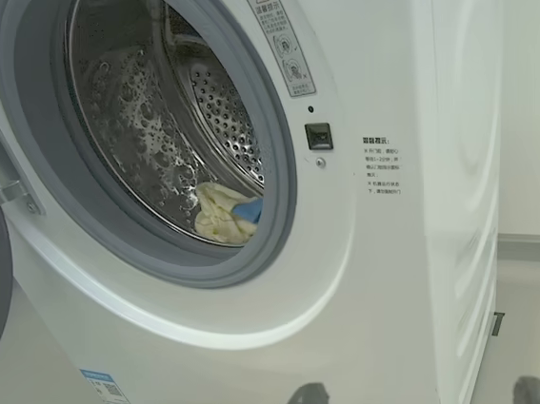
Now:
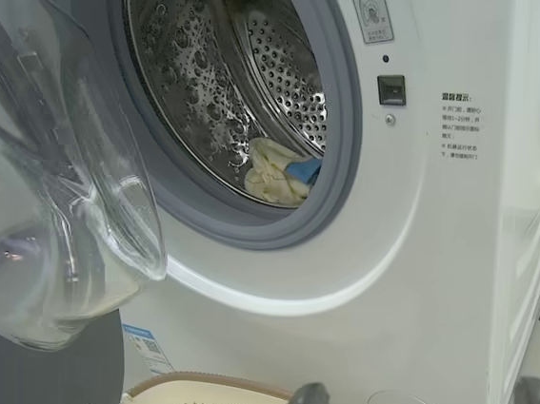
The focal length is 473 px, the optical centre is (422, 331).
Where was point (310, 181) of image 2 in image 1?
[256, 220]
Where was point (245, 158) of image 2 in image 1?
[195, 201]
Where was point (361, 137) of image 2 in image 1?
[296, 179]
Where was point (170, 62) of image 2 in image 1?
[117, 115]
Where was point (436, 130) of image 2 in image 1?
[362, 170]
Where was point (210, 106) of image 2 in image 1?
[159, 155]
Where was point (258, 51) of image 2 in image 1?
[203, 100]
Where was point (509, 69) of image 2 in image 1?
[418, 115]
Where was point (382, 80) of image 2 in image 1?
[309, 128]
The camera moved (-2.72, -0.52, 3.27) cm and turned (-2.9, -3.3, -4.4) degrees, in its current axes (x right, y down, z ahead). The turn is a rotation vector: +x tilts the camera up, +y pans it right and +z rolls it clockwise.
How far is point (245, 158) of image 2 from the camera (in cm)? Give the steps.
Match in image 1: (195, 201)
Lens distortion: small
Corrected for the turn = (195, 201) rotated by (2.9, 3.3, 4.4) degrees = (236, 163)
Parallax in x = 236 - 245 = -9 px, too small to triangulate
Estimated depth ~ 61.7 cm
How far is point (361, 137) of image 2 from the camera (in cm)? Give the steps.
Match in image 1: (296, 179)
Lens distortion: small
Corrected for the turn = (296, 179) rotated by (2.9, 3.3, 4.4) degrees = (336, 146)
Parallax in x = 336 - 361 = -25 px
Pixels from centre = 336 - 422 = -86 px
Depth = (focal length * move right - pixels from centre * move ahead) / parallax = (473 * (-2.72) - (-86) * 3.27) / (-25) = (-1286.56 - (-281.22)) / (-25) = -1005.34 / (-25) = 40.2 cm
